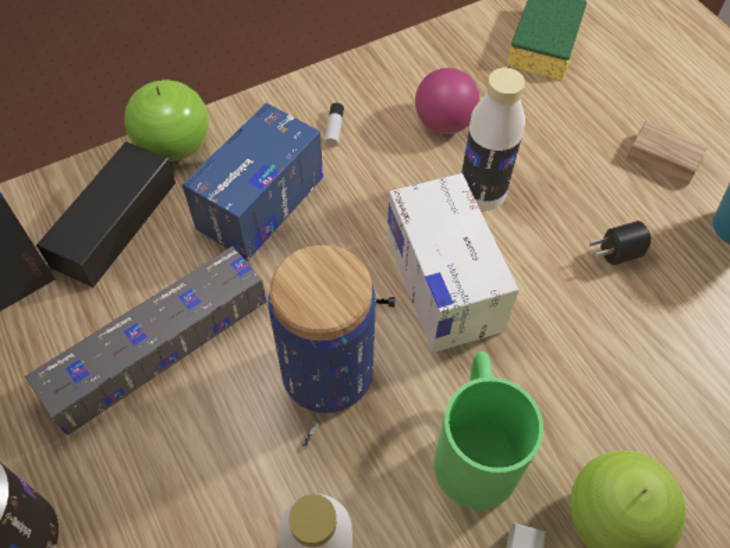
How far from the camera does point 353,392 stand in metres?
0.627

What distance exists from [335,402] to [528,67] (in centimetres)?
45.1

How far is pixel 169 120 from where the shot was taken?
0.732 metres

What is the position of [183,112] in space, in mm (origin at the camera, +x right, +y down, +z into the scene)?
(-171, -152, 738)

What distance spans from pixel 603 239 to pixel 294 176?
0.956 ft

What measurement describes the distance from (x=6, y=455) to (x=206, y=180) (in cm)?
27.5

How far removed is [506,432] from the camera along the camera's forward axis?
2.062 ft

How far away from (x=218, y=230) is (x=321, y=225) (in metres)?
0.099

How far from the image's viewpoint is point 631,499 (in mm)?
541

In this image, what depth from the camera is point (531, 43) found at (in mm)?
835

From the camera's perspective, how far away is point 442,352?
68.2cm

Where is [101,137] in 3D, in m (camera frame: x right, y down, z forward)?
(-0.643, -0.333, 1.916)

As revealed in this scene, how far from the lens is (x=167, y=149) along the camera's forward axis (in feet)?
2.448

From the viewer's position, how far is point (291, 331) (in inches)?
21.26

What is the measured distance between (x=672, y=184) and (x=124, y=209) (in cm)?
53.4

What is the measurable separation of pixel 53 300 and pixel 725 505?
1.942ft

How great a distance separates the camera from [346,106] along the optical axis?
0.832 meters

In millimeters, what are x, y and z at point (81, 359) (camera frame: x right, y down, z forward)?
(-226, 68, 633)
